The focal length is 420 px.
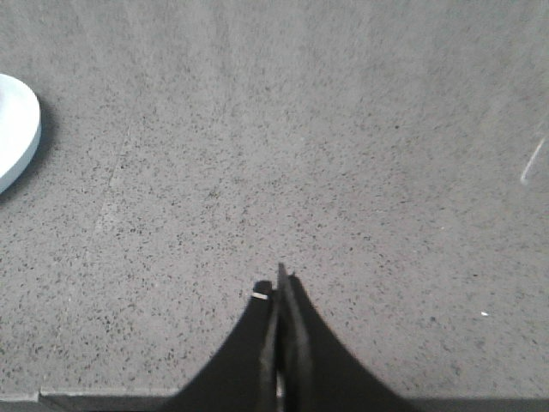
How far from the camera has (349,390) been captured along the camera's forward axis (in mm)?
65

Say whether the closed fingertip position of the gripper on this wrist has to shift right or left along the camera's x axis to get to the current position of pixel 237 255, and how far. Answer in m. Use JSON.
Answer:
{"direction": "left", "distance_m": 0.027}

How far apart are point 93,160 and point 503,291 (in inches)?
12.59

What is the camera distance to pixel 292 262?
0.288 meters

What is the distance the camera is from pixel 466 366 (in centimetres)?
24.2

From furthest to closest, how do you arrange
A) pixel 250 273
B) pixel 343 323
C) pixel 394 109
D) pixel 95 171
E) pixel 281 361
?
pixel 394 109, pixel 95 171, pixel 250 273, pixel 343 323, pixel 281 361

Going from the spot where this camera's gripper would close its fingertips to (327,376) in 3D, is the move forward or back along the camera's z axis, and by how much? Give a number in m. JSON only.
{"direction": "back", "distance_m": 0.047}

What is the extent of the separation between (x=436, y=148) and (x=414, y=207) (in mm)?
67

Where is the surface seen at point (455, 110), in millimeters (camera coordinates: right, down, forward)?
(163, -76, 377)

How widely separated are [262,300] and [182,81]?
356 mm

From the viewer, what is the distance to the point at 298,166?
1.122 ft

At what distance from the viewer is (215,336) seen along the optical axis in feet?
0.845

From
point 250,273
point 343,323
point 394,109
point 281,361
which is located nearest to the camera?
point 281,361

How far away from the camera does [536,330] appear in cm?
25.3

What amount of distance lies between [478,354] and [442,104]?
223 mm

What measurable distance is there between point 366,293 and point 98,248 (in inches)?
7.36

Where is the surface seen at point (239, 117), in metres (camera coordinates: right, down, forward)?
(-0.029, -0.071, 0.382)

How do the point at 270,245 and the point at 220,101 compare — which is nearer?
the point at 270,245

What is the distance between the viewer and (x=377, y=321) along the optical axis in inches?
10.22

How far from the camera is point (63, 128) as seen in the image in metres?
0.380

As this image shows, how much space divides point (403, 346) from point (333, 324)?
4.2 cm

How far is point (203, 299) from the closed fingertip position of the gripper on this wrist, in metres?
0.167

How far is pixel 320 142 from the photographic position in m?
0.358

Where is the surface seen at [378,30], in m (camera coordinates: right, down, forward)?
(0.116, -0.179, 0.461)

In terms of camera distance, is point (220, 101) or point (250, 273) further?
point (220, 101)

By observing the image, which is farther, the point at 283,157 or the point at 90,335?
the point at 283,157

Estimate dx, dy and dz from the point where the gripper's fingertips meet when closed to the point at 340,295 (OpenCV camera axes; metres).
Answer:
(0.041, 0.032, 0.154)
